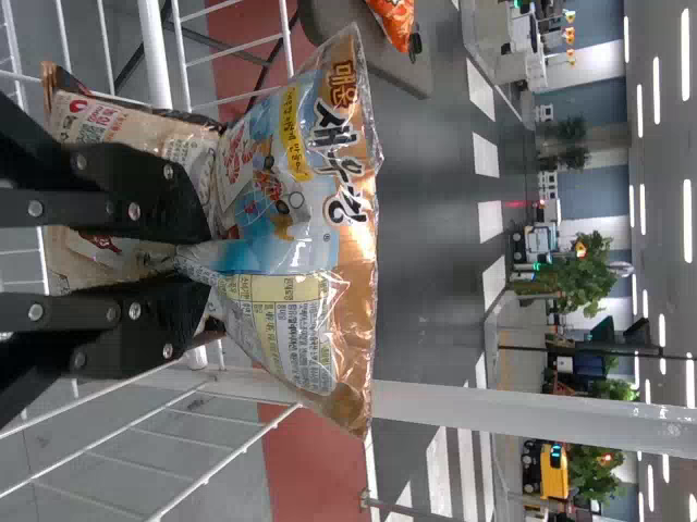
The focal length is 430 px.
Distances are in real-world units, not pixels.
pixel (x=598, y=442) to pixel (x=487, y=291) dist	598 centimetres
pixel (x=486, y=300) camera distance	579 centimetres
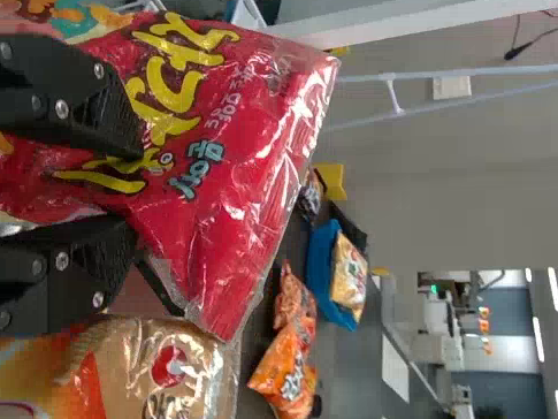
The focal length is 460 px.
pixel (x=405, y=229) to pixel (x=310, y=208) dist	60 centimetres
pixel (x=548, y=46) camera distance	135 centimetres
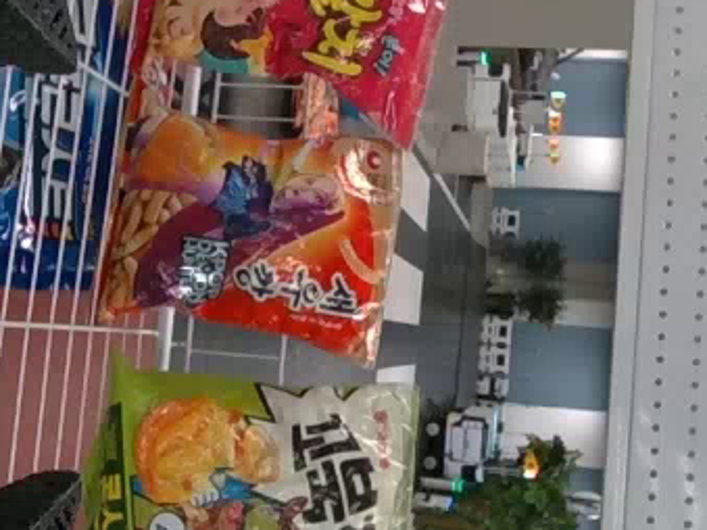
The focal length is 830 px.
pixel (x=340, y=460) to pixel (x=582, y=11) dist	181 centimetres
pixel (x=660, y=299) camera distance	57 centimetres
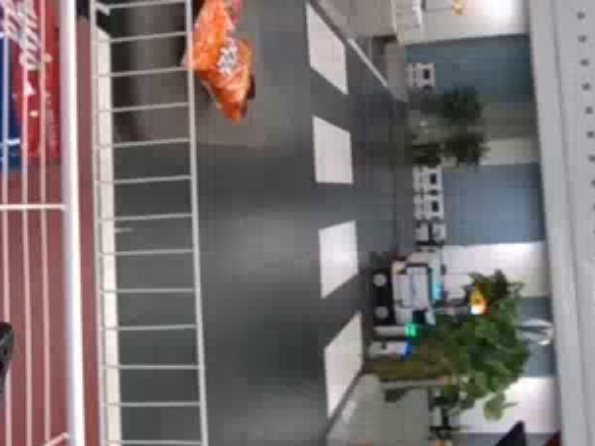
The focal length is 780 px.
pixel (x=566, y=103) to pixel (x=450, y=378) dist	798 centimetres
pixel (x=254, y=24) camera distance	176 centimetres
